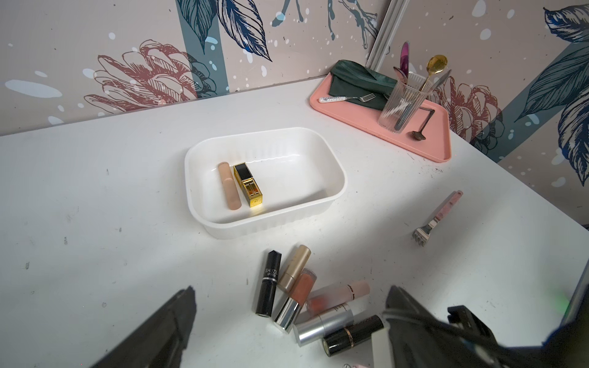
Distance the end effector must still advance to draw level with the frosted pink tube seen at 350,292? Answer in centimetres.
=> 12.6 cm.
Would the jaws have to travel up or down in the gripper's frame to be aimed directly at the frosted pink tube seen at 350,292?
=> Down.
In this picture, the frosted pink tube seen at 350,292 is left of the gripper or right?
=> Right.
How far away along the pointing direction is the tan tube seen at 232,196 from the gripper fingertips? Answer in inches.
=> 9.1 in.
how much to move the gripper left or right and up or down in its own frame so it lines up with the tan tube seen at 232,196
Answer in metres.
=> 0.097 m to the left, 0.089 m down.
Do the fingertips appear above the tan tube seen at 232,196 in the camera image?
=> No.
